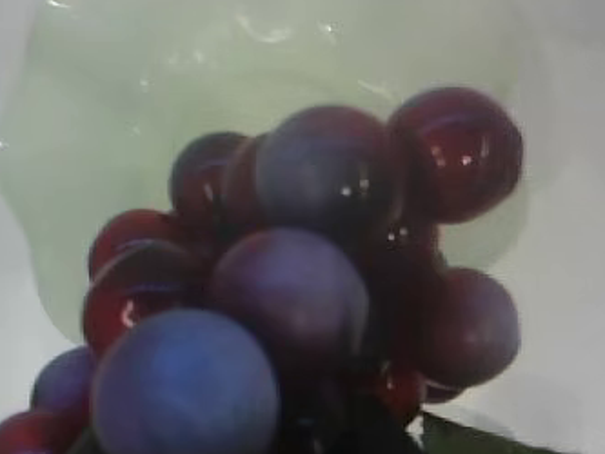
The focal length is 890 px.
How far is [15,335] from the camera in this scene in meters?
0.418

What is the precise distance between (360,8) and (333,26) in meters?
0.017

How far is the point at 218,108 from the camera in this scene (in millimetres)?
421

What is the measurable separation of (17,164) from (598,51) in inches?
10.29

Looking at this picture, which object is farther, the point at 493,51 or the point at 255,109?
the point at 255,109

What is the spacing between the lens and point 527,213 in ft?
1.326

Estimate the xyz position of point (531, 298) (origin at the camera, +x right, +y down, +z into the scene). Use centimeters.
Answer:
(9.8, 3.1, 39.8)

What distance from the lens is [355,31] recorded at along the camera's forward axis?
40.5 centimetres

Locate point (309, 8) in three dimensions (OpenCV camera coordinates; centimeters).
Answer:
(0.3, -9.9, 40.7)

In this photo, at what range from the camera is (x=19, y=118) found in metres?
0.377

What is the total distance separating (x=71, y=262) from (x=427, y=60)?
174 mm

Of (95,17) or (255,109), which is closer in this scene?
(95,17)

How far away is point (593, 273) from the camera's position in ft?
1.307

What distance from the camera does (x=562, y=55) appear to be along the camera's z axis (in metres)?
0.414

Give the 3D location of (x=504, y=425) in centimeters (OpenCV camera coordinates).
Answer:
(8.5, 8.5, 39.2)

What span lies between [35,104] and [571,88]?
0.778 ft

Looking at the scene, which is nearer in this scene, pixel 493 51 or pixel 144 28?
pixel 493 51

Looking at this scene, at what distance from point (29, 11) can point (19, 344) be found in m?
0.167

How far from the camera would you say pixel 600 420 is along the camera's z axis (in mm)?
389

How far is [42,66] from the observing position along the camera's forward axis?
0.380 m
